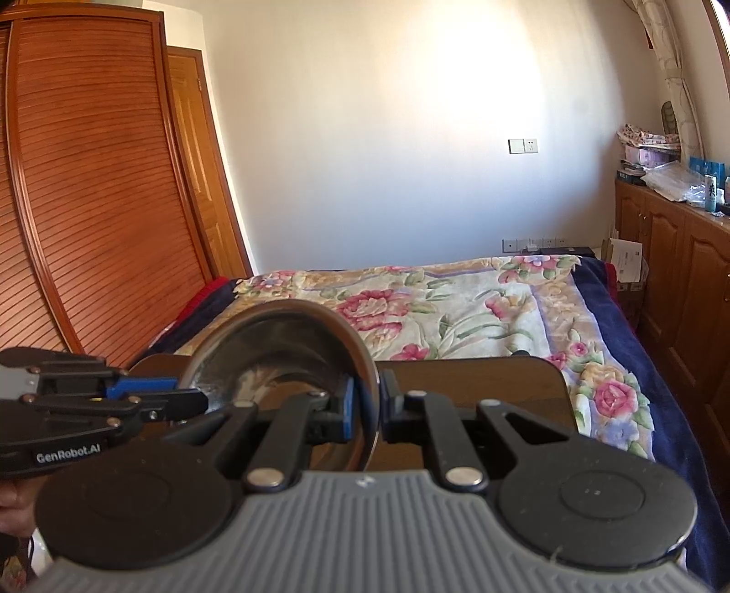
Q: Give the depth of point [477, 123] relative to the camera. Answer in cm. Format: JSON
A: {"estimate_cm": 165.0}
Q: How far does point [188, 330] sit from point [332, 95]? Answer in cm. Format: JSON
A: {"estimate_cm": 158.0}
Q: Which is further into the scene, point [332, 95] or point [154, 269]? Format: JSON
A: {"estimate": "point [332, 95]"}
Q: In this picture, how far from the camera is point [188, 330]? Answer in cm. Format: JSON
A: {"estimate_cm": 108.4}
